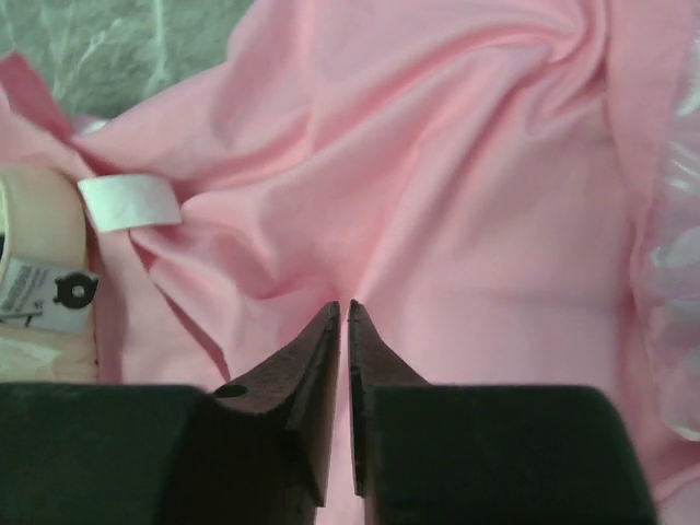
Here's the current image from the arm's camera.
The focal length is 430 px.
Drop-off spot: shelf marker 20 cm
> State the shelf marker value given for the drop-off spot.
20 cm
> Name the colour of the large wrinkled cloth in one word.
Pink
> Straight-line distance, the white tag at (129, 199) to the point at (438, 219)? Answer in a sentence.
My estimate is 16.6 cm.
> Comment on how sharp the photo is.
The photo is rather soft and slightly blurry.
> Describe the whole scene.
A wrinkled pink cloth is spread over a greyish surface, with two dark gripper fingers reaching in from the bottom. At the left edge is a cream-coloured item with a printed label, near a small blank white tag. Shiny, clear plastic-like material runs down the right side.
